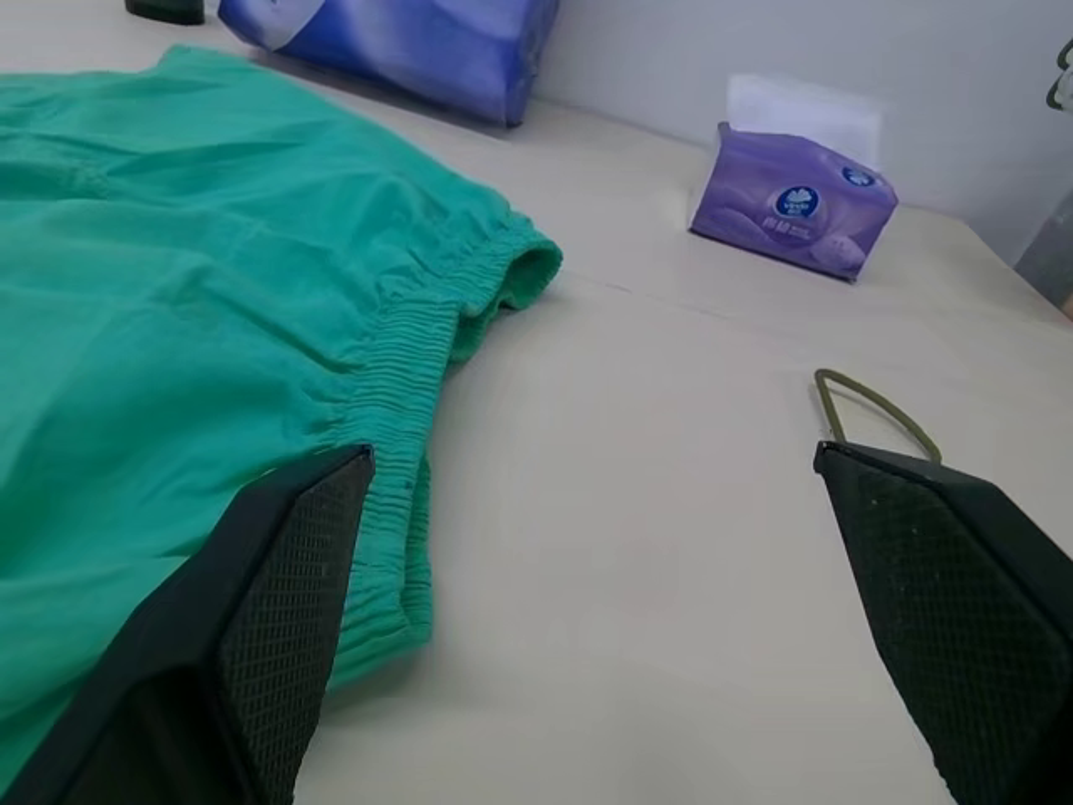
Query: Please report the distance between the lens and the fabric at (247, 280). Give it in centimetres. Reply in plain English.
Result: The distance from the camera to the fabric at (247, 280) is 21.8 centimetres.
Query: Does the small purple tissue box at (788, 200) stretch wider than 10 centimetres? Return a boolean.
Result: False
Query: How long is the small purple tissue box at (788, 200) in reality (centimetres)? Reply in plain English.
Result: Measured along its longest side, the small purple tissue box at (788, 200) is about 12.2 centimetres.
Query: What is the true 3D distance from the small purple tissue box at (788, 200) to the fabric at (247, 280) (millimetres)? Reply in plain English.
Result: The estimated distance from the fabric at (247, 280) to the small purple tissue box at (788, 200) is 376 millimetres.
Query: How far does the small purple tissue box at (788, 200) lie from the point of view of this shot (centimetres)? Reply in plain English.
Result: The small purple tissue box at (788, 200) appears at a camera distance of 45.8 centimetres.
